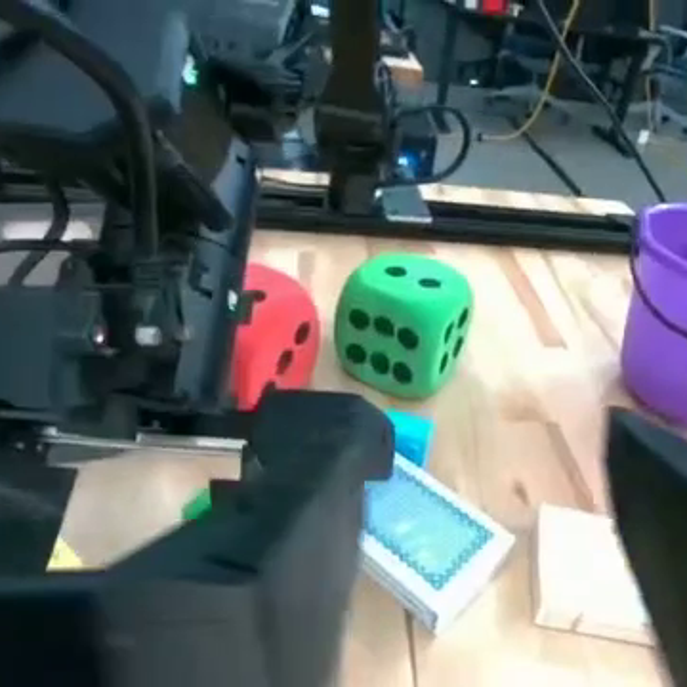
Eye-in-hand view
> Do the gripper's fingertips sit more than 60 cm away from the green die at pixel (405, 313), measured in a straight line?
no
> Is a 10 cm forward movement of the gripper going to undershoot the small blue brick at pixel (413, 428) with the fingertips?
yes
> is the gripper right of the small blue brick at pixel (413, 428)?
yes
